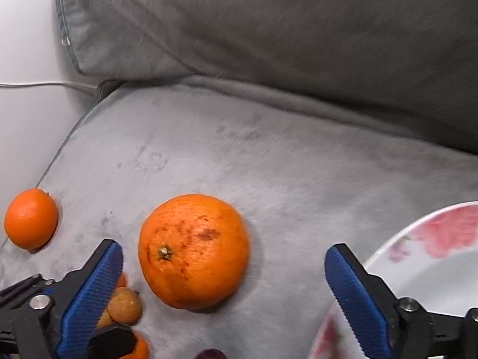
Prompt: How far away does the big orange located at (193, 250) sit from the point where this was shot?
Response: 14.3 cm

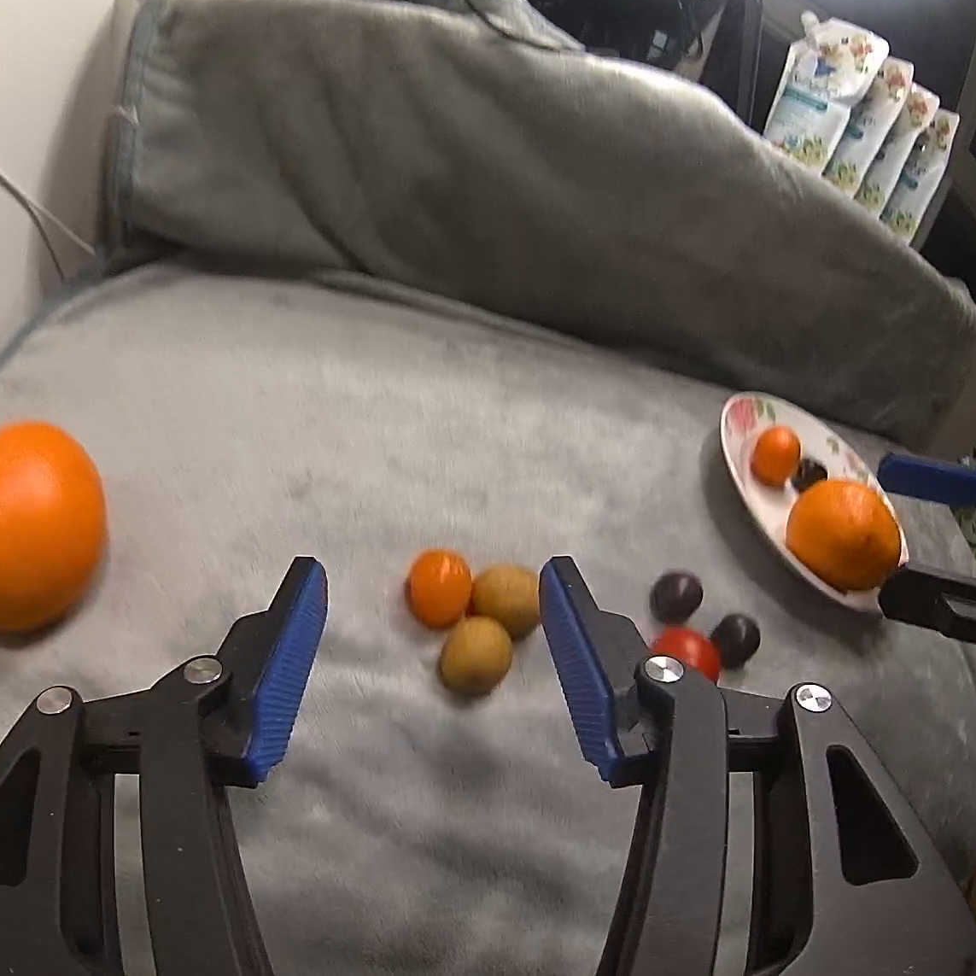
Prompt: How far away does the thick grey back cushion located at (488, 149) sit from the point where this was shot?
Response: 27.4 cm

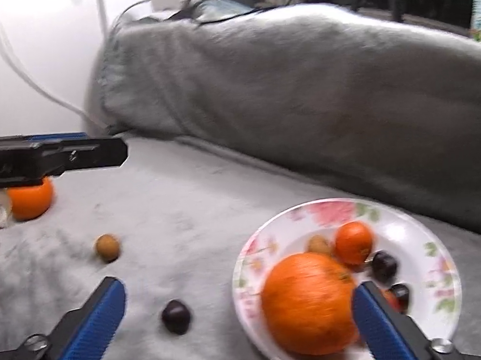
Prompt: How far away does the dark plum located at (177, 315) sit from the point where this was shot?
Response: 20.6 cm

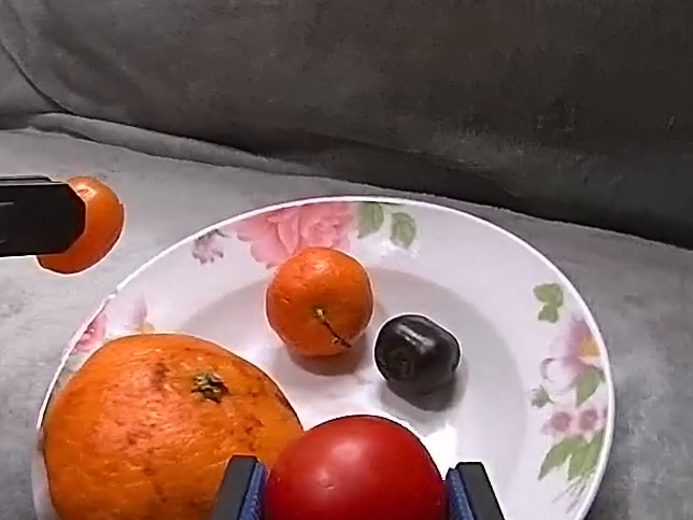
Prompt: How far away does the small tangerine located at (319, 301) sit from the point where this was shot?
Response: 21.8 cm

